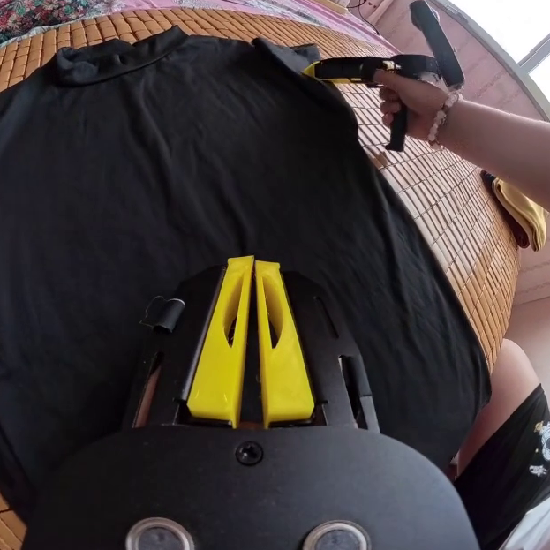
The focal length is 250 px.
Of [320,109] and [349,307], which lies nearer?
[349,307]

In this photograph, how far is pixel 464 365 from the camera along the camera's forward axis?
0.271m

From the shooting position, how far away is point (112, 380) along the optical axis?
134 millimetres

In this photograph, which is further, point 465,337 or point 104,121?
point 465,337

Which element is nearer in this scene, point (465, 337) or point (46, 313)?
point (46, 313)

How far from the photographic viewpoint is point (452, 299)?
28.7cm

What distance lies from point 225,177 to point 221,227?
53 mm

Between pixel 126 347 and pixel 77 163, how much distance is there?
16.6 cm

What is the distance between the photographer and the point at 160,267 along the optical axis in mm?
171

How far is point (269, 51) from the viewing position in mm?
266

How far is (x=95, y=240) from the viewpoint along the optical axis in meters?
0.156

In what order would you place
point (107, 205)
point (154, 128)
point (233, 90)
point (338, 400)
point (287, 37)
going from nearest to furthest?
point (338, 400)
point (107, 205)
point (154, 128)
point (233, 90)
point (287, 37)

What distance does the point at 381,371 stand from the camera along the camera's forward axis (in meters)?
0.218

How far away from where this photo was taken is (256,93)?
269mm

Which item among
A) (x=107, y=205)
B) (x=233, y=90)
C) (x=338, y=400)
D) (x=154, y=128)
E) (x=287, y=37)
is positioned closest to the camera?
(x=338, y=400)

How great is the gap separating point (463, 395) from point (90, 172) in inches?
19.51

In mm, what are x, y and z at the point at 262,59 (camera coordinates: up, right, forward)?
(326, -14, 289)

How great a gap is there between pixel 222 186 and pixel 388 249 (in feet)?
0.622

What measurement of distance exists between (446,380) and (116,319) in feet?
1.148

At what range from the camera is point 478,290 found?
1.137 ft

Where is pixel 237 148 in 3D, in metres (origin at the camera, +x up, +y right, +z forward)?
(0.129, -0.037, 0.231)

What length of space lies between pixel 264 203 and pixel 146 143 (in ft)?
0.420

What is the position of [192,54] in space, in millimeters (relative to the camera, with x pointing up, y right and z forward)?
(302, -110, 244)
